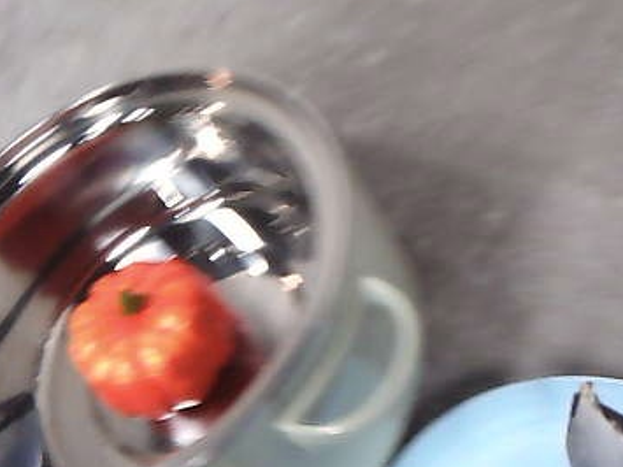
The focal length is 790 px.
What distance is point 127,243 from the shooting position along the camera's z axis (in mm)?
464

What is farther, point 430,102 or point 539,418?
point 430,102

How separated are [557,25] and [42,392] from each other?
15.29 inches

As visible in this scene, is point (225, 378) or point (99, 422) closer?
point (225, 378)

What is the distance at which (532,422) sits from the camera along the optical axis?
36.9 centimetres

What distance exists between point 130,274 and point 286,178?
9.1 centimetres

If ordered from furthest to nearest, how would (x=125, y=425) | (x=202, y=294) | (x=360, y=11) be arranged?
(x=360, y=11), (x=125, y=425), (x=202, y=294)

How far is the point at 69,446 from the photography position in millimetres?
419

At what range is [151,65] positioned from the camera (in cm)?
65.5

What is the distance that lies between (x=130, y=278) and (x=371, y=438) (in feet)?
0.454

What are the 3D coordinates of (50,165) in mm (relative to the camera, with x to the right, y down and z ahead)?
(-141, -36, 427)

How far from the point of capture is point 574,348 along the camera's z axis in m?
0.394

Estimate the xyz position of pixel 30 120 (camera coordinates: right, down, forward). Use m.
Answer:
(-0.238, -0.096, 0.675)

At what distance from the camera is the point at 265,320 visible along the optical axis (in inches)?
17.84

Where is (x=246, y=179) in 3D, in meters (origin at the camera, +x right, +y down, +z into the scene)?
(-0.035, -0.029, 0.431)

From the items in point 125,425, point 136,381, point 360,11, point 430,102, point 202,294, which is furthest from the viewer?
point 360,11

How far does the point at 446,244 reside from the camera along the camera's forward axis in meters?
0.455

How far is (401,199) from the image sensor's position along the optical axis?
486 mm

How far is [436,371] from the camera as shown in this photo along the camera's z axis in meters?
0.414

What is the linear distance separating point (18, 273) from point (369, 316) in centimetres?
22.3

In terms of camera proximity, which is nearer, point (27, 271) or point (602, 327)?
point (602, 327)

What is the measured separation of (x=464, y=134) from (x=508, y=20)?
3.84 inches

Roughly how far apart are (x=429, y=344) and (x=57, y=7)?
535 mm
